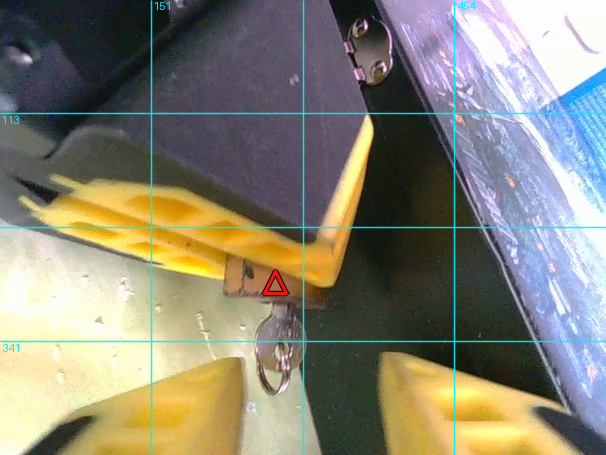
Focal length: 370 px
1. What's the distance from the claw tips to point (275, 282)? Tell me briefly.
Around 2.6 cm, I'd say.
